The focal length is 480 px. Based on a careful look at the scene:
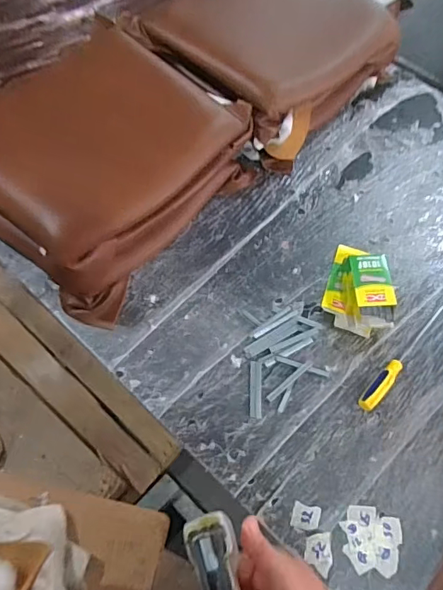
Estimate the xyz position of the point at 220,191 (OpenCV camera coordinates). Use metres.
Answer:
(-0.001, -0.234, 1.079)

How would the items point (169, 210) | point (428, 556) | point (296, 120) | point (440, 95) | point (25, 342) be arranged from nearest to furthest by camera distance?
point (428, 556), point (169, 210), point (296, 120), point (440, 95), point (25, 342)

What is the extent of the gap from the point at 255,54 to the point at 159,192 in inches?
18.35

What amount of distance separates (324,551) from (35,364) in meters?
1.10

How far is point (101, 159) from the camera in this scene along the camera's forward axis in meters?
0.89

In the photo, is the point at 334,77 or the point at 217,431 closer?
the point at 217,431

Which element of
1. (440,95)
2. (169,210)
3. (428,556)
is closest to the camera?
(428,556)

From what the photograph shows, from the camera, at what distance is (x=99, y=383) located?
1553 millimetres

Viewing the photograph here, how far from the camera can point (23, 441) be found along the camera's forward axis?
138.5 cm

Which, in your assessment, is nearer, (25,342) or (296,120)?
(296,120)

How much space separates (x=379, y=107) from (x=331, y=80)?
0.20 meters

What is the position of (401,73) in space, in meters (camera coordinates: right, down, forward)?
(0.462, -0.570, 1.207)

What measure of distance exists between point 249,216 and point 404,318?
1.277ft

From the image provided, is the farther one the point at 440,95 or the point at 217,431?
the point at 440,95

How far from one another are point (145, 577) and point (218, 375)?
425mm

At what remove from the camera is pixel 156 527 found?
1.718ft

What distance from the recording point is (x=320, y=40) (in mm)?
1103

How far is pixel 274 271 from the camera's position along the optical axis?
3.238 ft

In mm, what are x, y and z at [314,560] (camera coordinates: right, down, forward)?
(149, 425, 764)

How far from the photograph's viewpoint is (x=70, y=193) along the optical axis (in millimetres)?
876

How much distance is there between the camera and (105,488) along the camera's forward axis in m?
1.32

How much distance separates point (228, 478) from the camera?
0.81 m

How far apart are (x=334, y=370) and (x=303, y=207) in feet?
1.22
